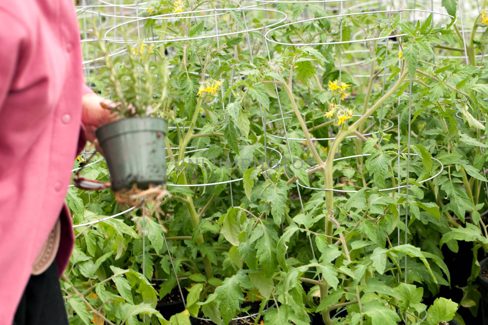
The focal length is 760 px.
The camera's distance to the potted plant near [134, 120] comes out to 100 cm.
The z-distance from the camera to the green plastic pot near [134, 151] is 99 cm.
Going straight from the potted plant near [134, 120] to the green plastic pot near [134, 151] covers 4 cm.
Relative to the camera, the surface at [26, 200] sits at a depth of 96 cm.
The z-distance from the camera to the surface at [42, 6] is 95 cm.
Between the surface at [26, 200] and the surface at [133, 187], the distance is 14 cm.
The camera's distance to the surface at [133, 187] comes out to 100 cm.
